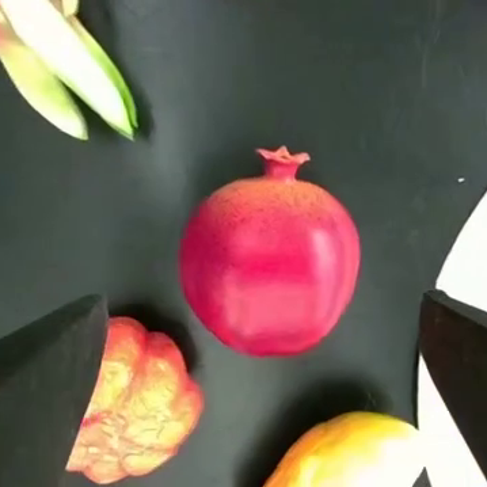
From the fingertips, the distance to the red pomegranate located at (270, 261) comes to 63mm.
